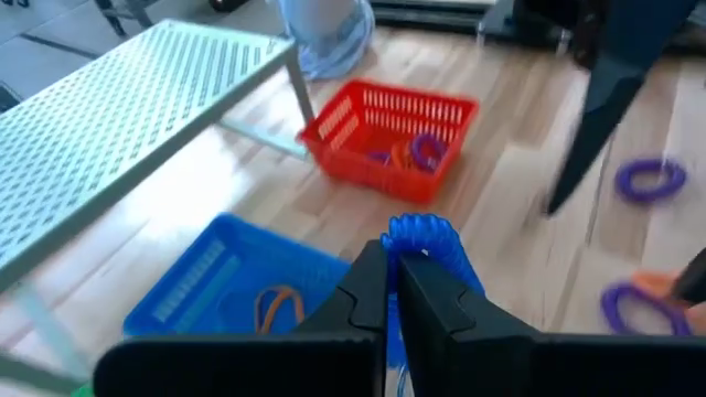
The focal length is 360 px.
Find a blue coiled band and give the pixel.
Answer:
(431, 240)

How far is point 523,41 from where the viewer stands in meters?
0.48

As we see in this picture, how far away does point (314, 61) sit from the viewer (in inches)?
20.68

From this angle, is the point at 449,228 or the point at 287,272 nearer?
the point at 449,228

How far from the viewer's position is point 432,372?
6.6 cm

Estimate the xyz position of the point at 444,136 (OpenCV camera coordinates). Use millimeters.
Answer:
(96, -71, 386)

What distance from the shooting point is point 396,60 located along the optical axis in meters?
0.53

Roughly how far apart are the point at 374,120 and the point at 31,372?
37.3 centimetres

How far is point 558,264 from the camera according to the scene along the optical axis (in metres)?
0.28

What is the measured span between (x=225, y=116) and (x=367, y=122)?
21.9 cm

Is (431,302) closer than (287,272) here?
Yes

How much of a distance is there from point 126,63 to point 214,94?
0.498ft

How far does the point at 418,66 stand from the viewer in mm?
508

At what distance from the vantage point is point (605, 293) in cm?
25.9

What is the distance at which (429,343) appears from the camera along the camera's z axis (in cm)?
6.7

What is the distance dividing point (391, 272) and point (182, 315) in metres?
0.27

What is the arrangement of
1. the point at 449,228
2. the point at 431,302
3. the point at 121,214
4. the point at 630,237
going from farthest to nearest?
the point at 121,214 → the point at 630,237 → the point at 449,228 → the point at 431,302

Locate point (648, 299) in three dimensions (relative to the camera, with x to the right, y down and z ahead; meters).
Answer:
(0.209, 0.070, 0.252)
